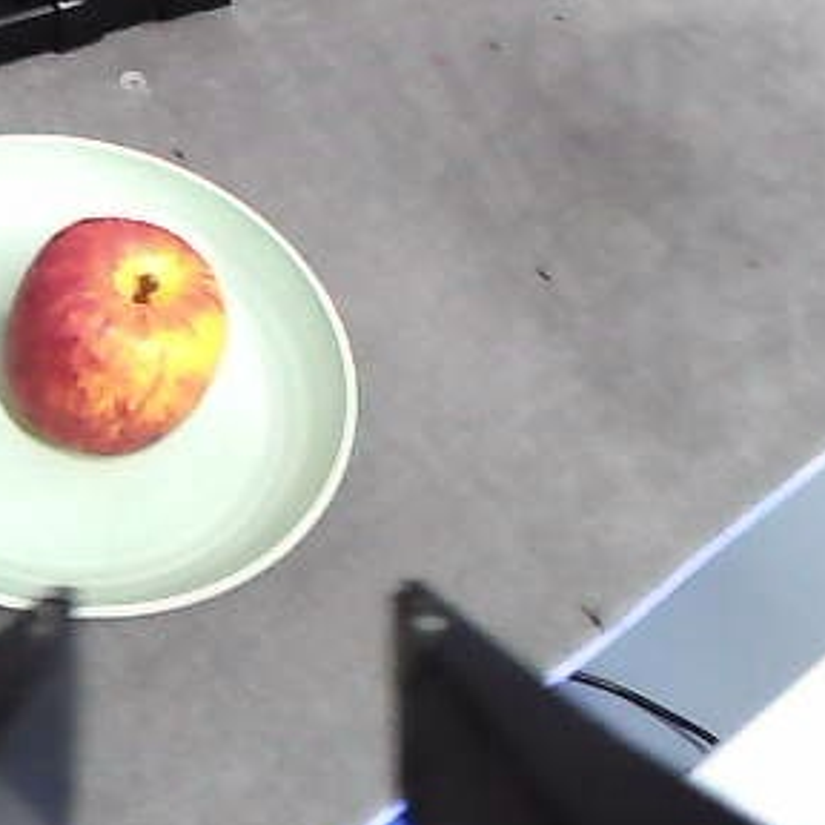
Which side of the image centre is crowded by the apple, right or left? left
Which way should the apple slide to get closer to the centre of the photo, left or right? right
